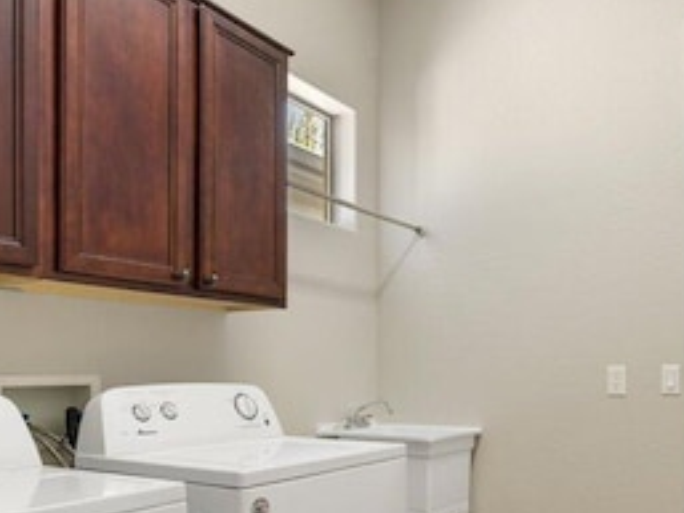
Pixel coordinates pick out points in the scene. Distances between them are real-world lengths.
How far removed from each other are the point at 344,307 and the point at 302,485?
5.13ft

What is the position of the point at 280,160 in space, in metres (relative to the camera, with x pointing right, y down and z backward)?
(-0.18, -0.29, -2.39)

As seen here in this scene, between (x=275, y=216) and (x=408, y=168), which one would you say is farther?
(x=408, y=168)

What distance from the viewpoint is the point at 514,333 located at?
2.81 meters

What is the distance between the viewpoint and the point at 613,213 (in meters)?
2.62

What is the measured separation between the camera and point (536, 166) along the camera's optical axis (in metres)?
2.87

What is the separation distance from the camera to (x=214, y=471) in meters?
1.48

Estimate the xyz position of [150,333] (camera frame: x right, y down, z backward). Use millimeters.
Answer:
(-591, 266, -2303)

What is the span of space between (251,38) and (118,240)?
853 mm

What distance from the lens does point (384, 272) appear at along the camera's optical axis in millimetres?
3303

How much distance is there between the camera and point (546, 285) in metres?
2.75

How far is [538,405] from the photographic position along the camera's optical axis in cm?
269

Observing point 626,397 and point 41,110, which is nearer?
point 41,110

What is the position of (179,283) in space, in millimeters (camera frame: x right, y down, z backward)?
(-432, 92, -2017)

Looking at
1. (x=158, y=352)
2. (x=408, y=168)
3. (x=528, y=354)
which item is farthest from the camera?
(x=408, y=168)

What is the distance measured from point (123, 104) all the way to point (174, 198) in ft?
0.84

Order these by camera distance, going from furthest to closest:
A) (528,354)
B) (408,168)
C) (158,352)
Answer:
(408,168), (528,354), (158,352)

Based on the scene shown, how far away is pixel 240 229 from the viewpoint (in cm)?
222

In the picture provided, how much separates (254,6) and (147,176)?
3.78 feet

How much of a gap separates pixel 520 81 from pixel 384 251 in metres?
0.96

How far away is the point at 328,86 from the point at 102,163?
59.7 inches

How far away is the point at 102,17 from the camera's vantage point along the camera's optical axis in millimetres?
1917

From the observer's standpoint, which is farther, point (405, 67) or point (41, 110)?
point (405, 67)
